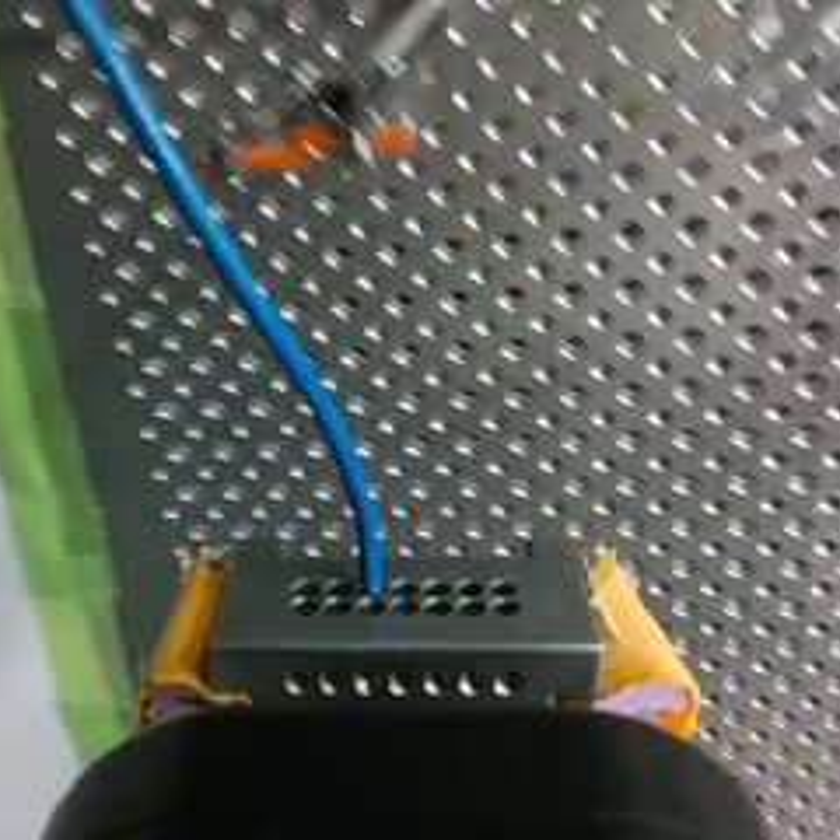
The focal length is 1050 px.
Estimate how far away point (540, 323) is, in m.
0.377
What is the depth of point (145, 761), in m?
0.082
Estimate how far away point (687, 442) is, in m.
0.391
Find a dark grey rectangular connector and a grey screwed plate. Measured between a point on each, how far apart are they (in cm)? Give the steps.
Dark grey rectangular connector: pixel (474, 635), depth ≈ 11.1 cm
Grey screwed plate: pixel (705, 323), depth ≈ 36.2 cm
Difference in the image plane ≈ 11.9 cm
Depth difference = 36.2 - 11.1 = 25.1 cm
Straight-line distance = sqrt(difference in the image plane^2 + depth difference^2) = sqrt(11.9^2 + 25.1^2) = 27.8 cm
